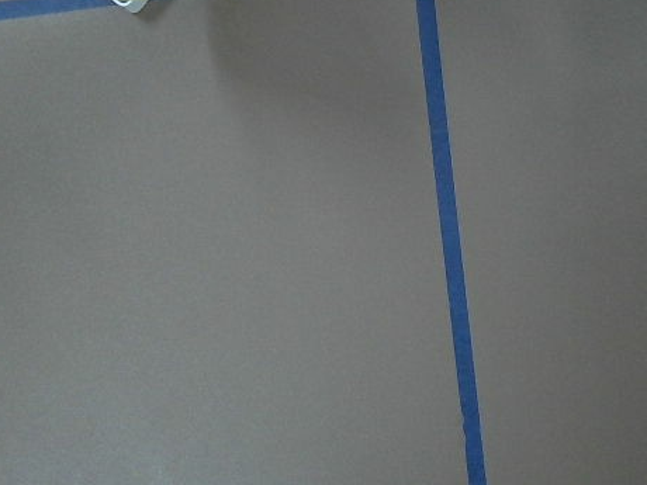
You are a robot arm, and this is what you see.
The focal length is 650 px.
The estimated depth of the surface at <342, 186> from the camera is 35.5 centimeters.
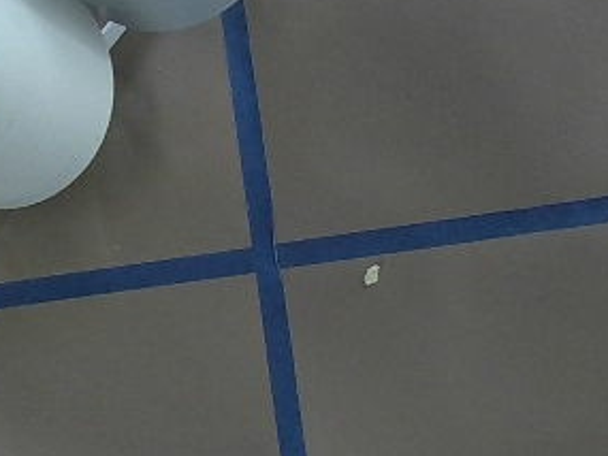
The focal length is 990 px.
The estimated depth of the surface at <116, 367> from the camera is 37.7 centimeters.
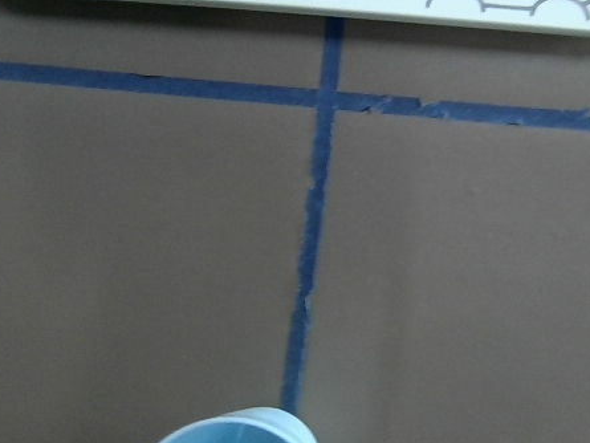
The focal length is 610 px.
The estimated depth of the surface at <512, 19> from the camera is 31.0 centimeters.
